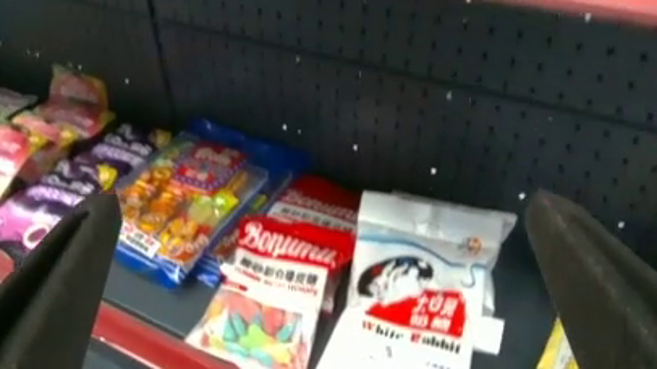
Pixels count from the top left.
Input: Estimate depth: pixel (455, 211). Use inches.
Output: approx. 21.5 inches
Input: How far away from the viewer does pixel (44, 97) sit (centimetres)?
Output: approx. 86.5 centimetres
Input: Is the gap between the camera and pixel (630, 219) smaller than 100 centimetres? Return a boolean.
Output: true
